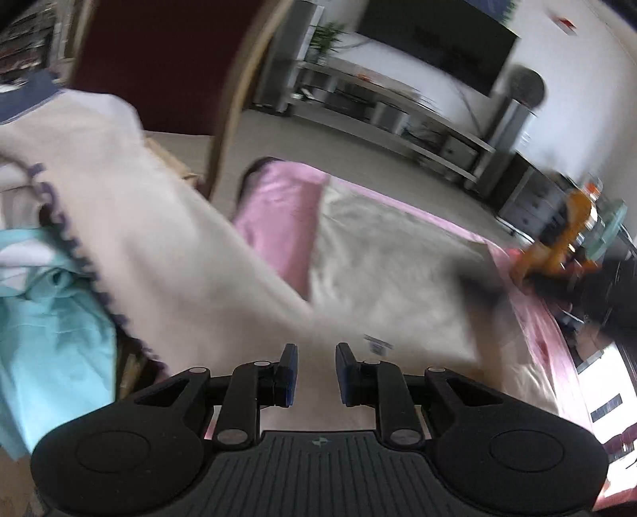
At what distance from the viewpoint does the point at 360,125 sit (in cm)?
201.0

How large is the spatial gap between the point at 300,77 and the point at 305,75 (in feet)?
0.117

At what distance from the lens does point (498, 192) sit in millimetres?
2130

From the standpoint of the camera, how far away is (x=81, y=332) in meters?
0.155

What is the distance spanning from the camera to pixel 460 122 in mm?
2022

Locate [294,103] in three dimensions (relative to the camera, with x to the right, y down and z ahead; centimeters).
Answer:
(-20.7, -134.9, 195.8)

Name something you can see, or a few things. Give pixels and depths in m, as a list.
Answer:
- beige garment [390, 278]: 0.406 m
- pink-covered counter [279, 215]: 0.425 m

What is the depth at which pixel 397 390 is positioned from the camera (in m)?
0.082

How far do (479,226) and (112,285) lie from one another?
216.5 cm

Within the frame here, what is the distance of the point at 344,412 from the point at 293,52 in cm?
227.6

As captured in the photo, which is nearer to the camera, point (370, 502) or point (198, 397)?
point (370, 502)

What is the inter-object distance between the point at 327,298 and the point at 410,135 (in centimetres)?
227.9

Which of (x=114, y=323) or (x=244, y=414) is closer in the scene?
(x=244, y=414)

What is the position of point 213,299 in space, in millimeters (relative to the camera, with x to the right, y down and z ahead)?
(-85, 14, 224)

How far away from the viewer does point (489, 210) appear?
220.7 cm

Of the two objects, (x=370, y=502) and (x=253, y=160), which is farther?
(x=253, y=160)

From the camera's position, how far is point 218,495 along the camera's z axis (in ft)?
0.136

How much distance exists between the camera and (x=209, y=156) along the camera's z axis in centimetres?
37.4
